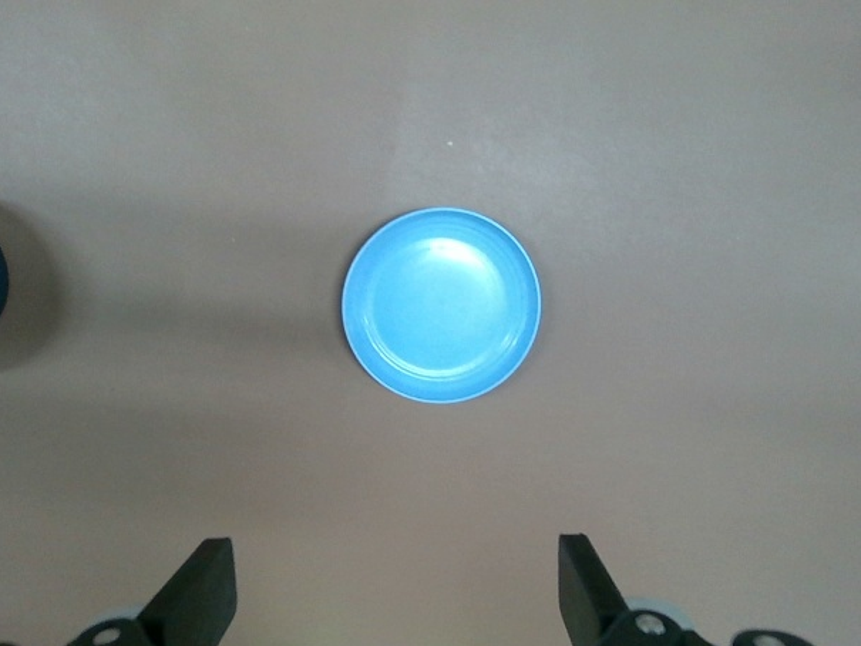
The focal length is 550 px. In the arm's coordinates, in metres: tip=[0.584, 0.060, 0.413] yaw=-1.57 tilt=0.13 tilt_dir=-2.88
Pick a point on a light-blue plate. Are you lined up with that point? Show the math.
Light-blue plate: pixel (440, 299)
Where the gripper would land: (404, 305)
Error right in the picture: about 0.037 m
Error up in the picture: about 0.005 m
Picture right, in the arm's axes = (cos(yaw), sin(yaw)) = (cos(-1.57), sin(-1.57)) = (0.001, -1.000)
Picture up, in the arm's axes = (-sin(yaw), cos(yaw)) = (1.000, 0.001)
Move = error right * picture right + error up * picture up = 0.037 * (0.001, -1.000) + 0.005 * (1.000, 0.001) = (0.005, -0.037) m
Goal = tip + move = (0.584, 0.060) + (0.005, -0.037) = (0.589, 0.023) m
Distance to move = sqrt(0.005^2 + (-0.037)^2) = 0.037 m
Lined up (within 0.02 m)? 0.037 >= 0.02, so no
